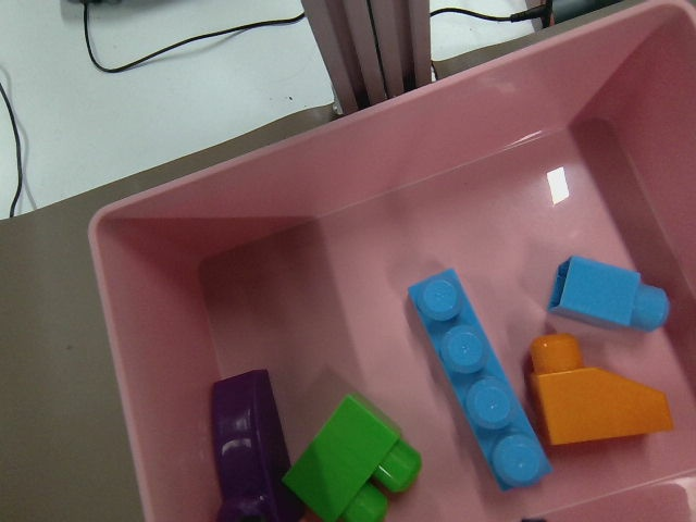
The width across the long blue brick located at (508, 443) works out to 3 centimeters.
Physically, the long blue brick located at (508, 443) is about 12 centimeters in length.
